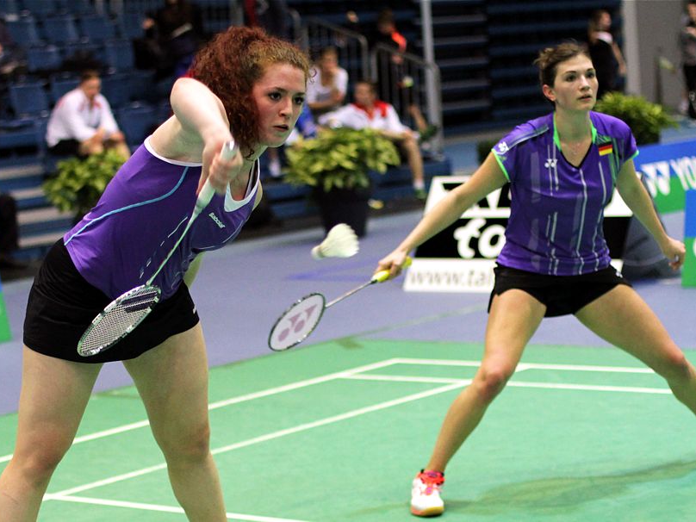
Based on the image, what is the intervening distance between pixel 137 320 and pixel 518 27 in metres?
22.3

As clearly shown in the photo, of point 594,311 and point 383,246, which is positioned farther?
point 383,246

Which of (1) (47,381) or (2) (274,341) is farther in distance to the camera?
(2) (274,341)

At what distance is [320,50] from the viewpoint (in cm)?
1764

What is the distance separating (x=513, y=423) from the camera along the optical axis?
19.0 ft

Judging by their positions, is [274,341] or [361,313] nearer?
[274,341]

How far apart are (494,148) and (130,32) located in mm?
12309

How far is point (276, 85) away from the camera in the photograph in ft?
9.86

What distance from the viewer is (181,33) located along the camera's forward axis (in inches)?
588

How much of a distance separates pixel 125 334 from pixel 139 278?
0.56ft

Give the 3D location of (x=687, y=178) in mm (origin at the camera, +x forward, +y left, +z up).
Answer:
(12465, -3487, 844)

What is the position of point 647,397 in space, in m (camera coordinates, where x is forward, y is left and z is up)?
(6.11, -1.51, -0.69)

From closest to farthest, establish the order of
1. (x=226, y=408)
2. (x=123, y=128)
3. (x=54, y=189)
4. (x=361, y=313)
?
(x=226, y=408)
(x=361, y=313)
(x=54, y=189)
(x=123, y=128)

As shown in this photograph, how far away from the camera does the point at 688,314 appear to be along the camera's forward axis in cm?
806

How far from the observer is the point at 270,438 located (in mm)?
5841

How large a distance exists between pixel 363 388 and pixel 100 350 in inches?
146

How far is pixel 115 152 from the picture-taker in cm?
1155

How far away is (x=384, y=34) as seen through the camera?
1796cm

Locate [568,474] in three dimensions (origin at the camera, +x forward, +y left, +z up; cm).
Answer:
(494, -90, -87)

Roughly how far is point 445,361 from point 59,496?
9.32 feet

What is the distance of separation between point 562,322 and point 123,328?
17.8 ft

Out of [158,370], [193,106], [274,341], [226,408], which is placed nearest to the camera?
[193,106]

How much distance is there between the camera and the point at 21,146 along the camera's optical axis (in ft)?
45.5
